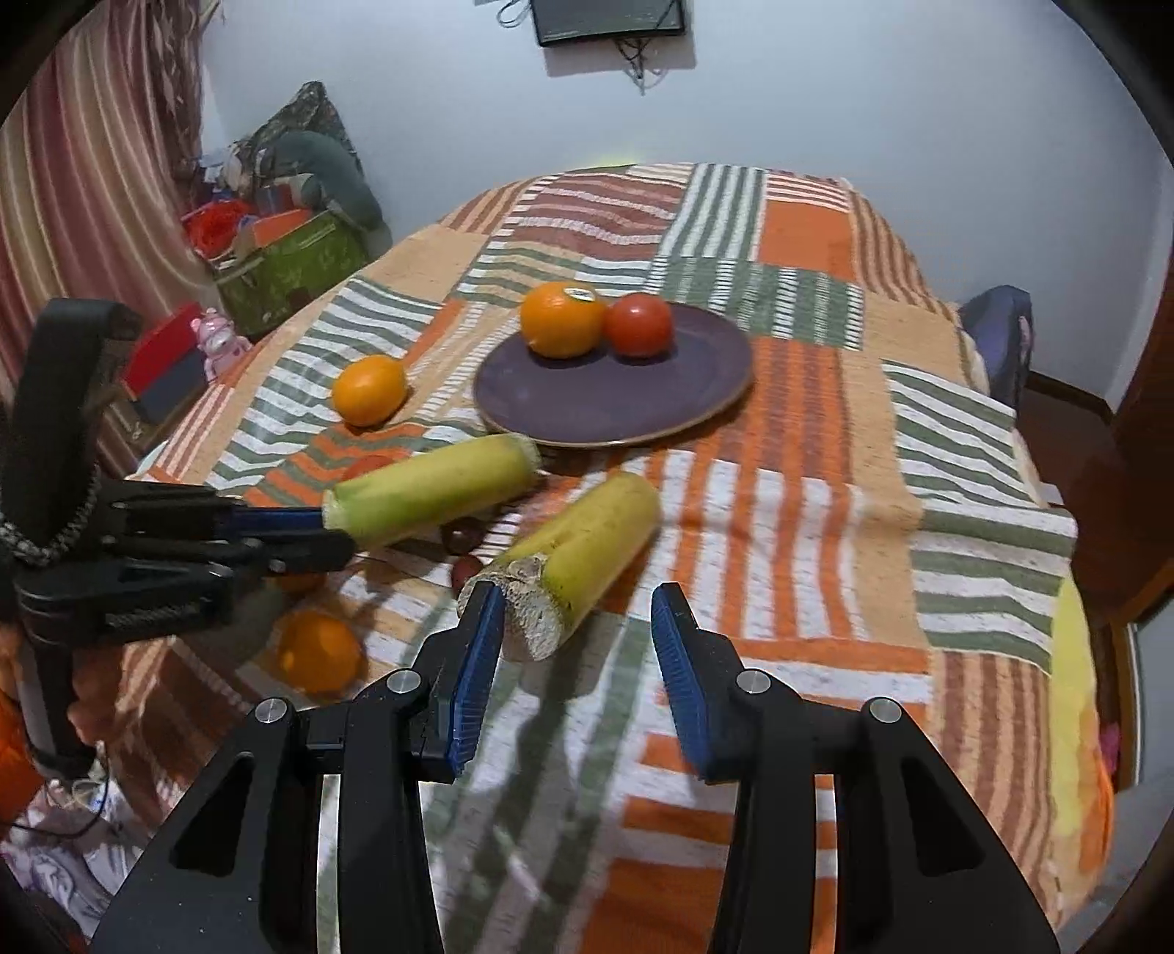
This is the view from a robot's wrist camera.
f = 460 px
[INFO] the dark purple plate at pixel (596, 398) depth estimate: 29.8 centimeters
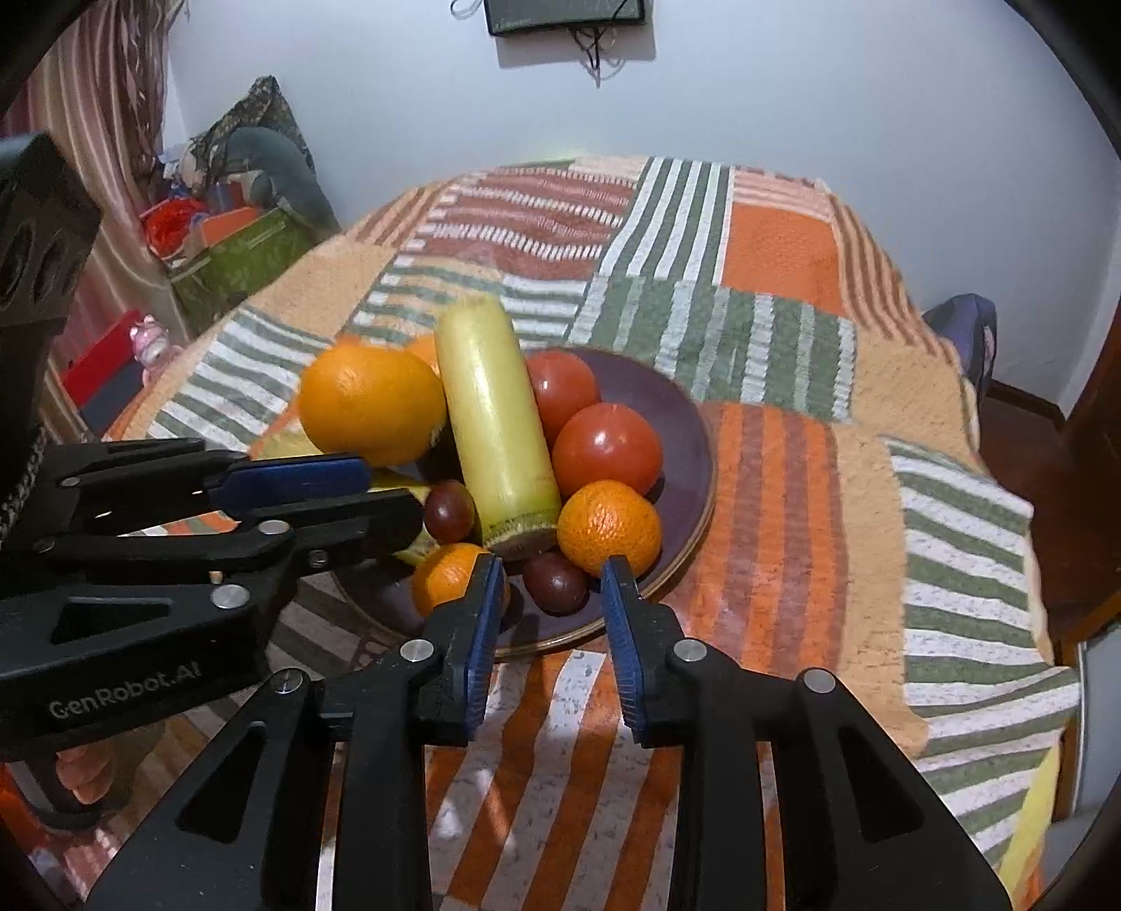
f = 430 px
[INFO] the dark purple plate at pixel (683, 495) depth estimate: 17.5 centimeters
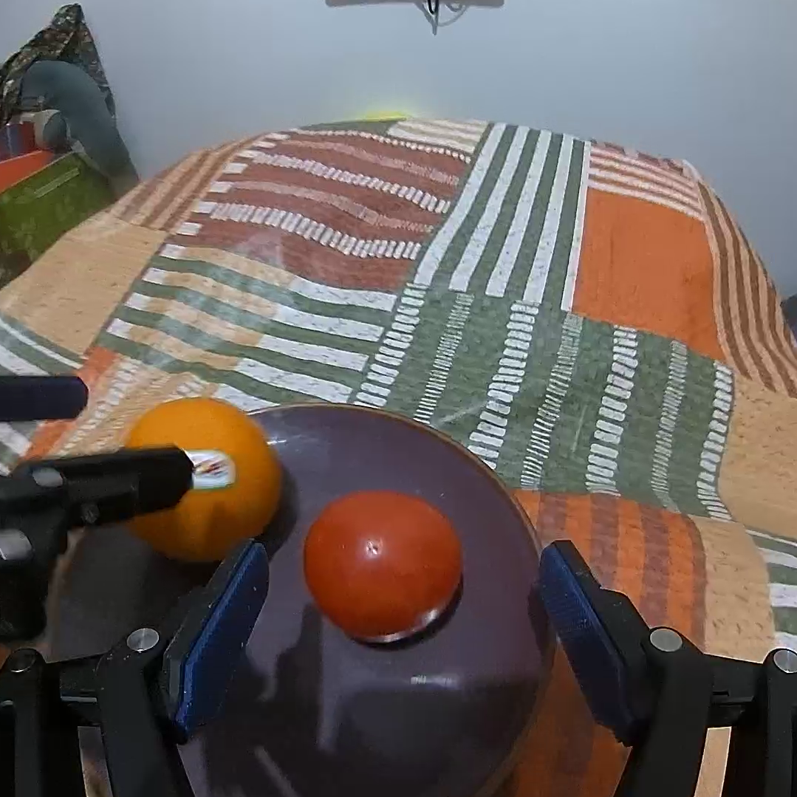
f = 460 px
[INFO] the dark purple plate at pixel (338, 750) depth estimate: 12.1 centimeters
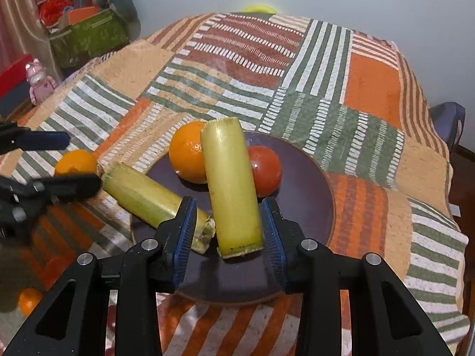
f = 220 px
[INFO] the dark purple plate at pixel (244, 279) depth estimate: 15.2 centimeters
